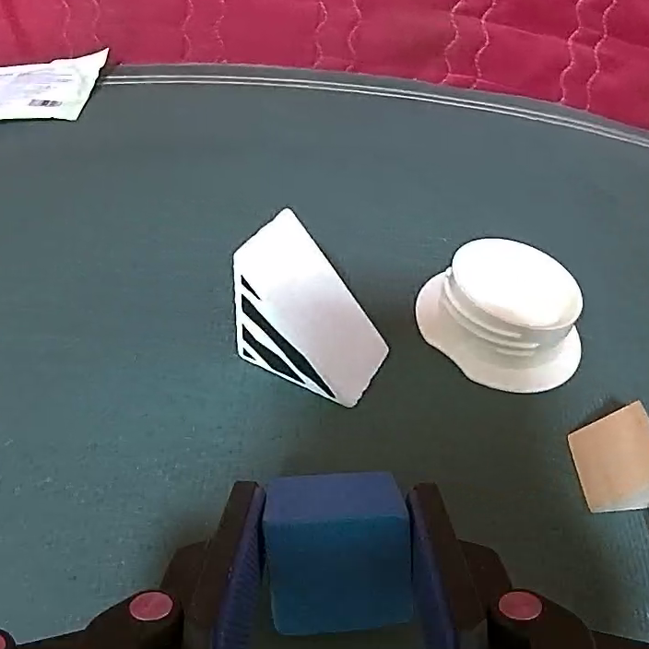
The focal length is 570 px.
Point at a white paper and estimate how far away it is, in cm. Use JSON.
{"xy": [299, 324], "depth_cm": 16.7}
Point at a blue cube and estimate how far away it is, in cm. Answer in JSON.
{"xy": [335, 532], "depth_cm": 10.9}
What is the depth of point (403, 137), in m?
0.322
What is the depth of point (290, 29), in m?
0.376
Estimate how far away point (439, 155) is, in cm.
31.3
